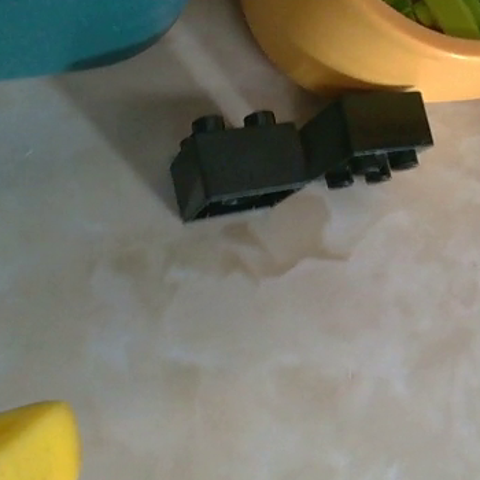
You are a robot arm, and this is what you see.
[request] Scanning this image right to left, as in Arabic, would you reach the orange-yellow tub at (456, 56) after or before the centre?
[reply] before
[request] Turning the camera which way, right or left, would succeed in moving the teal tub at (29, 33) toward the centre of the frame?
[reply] left
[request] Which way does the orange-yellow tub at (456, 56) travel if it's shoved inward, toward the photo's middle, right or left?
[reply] left
